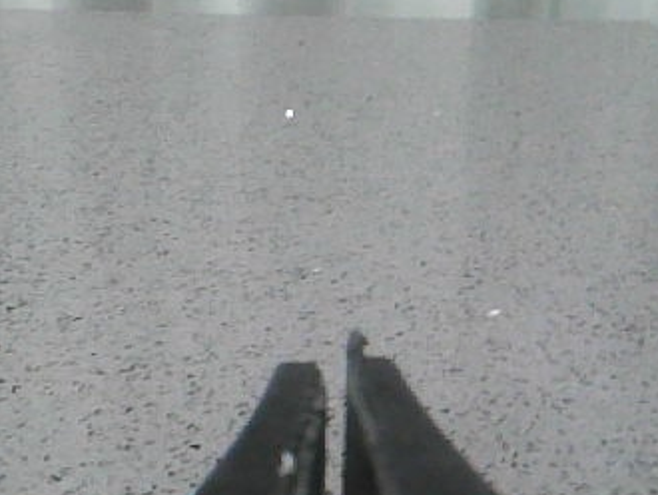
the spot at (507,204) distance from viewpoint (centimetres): 39.3
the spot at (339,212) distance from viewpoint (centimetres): 38.4
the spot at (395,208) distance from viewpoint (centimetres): 38.9
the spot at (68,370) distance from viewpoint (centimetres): 28.4
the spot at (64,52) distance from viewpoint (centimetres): 58.6
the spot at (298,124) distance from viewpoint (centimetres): 47.6
